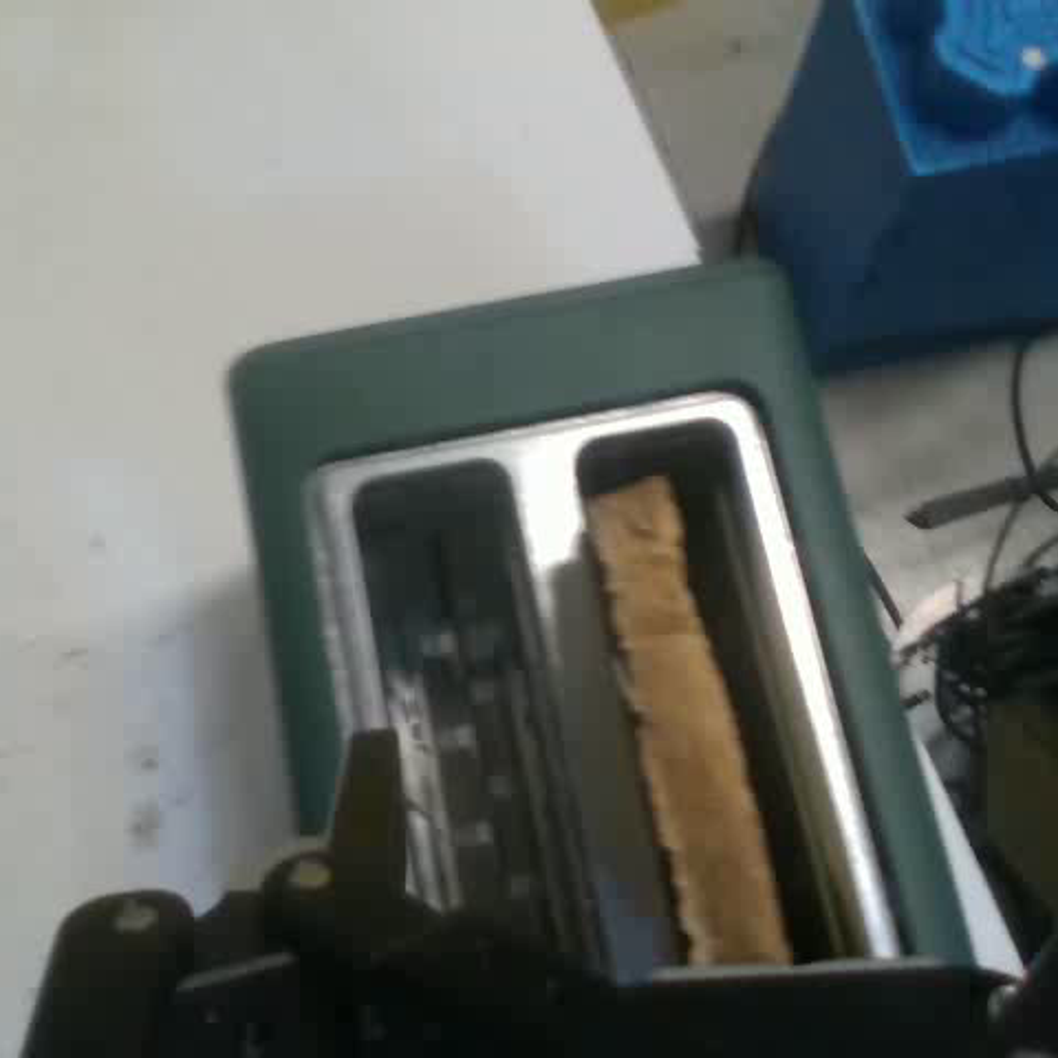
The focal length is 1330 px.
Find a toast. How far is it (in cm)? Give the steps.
Location: (682, 730)
Endpoints: (638, 741), (734, 717)
Apparent size = sqrt((734 - 638)^2 + (741 - 717)^2) = 99 px
Physical size ≈ 1.6 cm
Depth = focal length * physical size / apparent size = 1330 * 1.6 / 99 = 21.5 cm
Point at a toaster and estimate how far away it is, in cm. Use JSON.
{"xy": [400, 397], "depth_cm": 28.6}
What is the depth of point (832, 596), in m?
0.274
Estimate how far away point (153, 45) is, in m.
0.497
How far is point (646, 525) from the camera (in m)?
0.238
